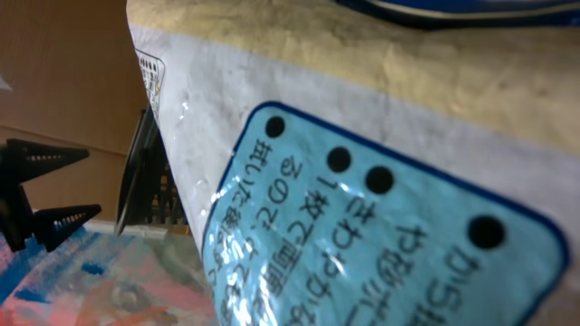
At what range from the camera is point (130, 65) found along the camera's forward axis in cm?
73.9

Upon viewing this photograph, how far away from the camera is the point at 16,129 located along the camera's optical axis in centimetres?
67.6

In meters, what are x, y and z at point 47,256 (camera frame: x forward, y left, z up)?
(0.792, 0.653, -0.259)

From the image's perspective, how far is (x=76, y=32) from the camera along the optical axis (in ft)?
2.230

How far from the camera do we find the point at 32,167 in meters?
0.337

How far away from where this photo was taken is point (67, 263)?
2.692 ft

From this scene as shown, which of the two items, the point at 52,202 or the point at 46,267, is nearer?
the point at 52,202

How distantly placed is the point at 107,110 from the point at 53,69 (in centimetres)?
13.9

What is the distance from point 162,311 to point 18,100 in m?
0.751

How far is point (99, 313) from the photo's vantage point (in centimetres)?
90.0

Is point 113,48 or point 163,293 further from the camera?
point 163,293

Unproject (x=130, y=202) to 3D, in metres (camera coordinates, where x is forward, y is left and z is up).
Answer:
(0.450, 0.240, -0.063)

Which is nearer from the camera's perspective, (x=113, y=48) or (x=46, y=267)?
(x=113, y=48)

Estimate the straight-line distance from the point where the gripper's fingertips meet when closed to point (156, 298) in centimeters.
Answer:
106.3

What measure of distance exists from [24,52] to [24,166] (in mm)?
491

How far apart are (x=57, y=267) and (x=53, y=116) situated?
1.404 feet

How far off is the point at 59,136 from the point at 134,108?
0.185 m

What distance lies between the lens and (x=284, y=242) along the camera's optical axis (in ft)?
0.229

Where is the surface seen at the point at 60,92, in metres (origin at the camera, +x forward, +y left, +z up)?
(0.692, 0.540, 0.163)

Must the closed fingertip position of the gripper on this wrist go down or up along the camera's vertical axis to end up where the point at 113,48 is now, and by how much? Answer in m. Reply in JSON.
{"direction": "up", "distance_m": 0.313}

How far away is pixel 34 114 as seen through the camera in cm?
68.2

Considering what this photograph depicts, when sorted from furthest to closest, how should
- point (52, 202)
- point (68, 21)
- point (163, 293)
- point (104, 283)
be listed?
point (163, 293)
point (104, 283)
point (52, 202)
point (68, 21)

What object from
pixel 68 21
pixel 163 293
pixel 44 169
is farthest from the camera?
pixel 163 293

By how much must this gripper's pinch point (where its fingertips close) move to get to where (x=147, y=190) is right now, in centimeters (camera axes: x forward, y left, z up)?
(36.2, 21.8, -1.1)

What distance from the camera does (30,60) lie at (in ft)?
2.148

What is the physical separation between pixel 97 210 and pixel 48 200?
45.4 centimetres
